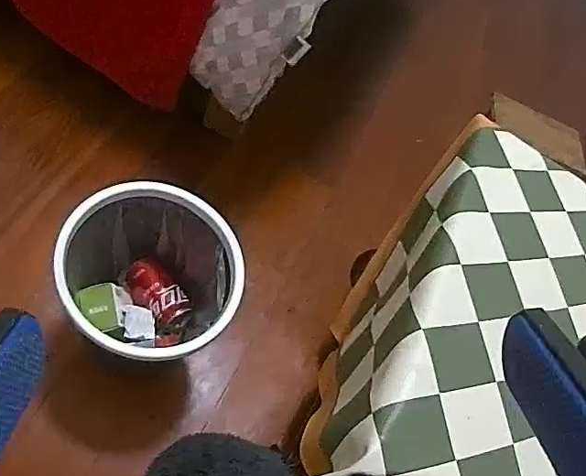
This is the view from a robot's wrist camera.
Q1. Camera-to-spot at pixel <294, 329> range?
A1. ~102.0 centimetres

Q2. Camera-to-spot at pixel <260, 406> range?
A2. ~92.5 centimetres

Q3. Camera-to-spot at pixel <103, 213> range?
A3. ~73.6 centimetres

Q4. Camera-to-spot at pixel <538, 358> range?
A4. ~10.1 centimetres

